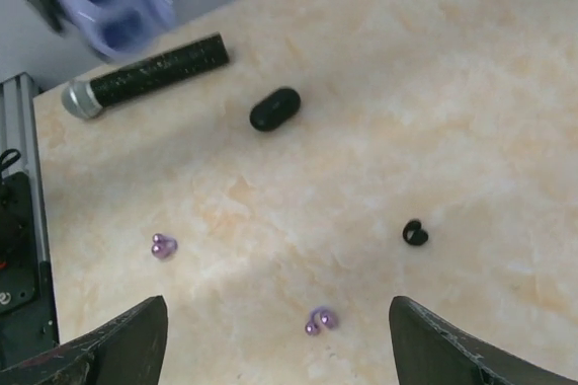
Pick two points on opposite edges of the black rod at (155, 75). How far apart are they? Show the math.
True span ≈ 22.7 cm
Opposite edges: (64, 106), (227, 51)
Span in the image = sqrt((227 - 64)^2 + (106 - 51)^2) = 172 px
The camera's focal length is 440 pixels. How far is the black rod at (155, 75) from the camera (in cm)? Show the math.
Distance from the camera = focal length * true span / span in the image = 440 * 22.7 / 172 = 58.1 cm
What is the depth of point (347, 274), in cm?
42.8
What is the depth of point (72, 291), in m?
0.49
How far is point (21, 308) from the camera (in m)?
0.49
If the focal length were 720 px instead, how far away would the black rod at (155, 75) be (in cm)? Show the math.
Distance from the camera = focal length * true span / span in the image = 720 * 22.7 / 172 = 95.0 cm
